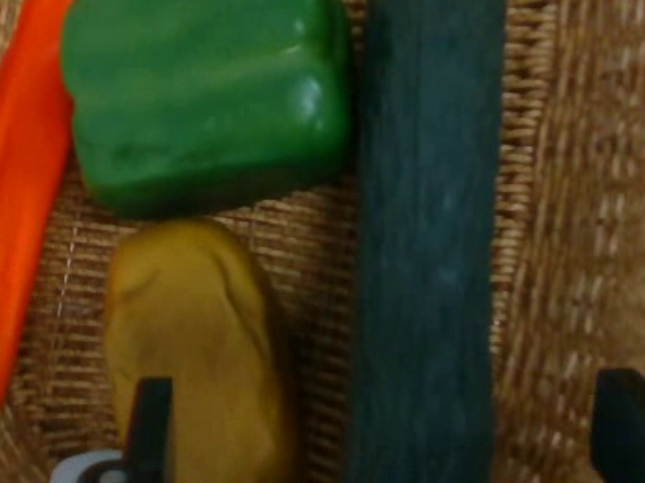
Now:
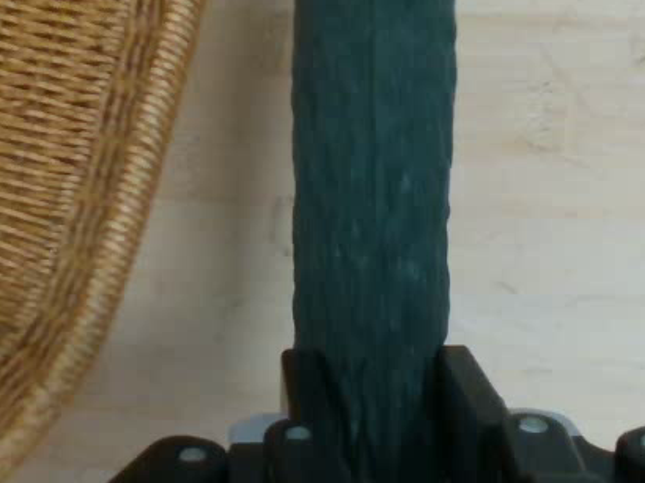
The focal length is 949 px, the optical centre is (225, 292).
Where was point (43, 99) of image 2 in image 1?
hidden
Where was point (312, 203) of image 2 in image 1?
moved
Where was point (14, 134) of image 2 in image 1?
hidden
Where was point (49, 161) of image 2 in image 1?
hidden
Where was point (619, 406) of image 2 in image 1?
out of view
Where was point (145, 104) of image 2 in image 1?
out of view
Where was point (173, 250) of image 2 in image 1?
out of view
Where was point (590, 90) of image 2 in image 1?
out of view
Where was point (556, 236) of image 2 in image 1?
out of view
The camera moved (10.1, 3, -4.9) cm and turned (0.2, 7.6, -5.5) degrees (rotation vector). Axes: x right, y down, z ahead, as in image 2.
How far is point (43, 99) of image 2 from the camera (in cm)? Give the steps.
Match in image 1: hidden, so can't triangulate
Estimated depth ≈ 34.4 cm
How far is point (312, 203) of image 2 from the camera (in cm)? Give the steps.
Match in image 1: it moved, so can't triangulate
Estimated depth ≈ 18.9 cm
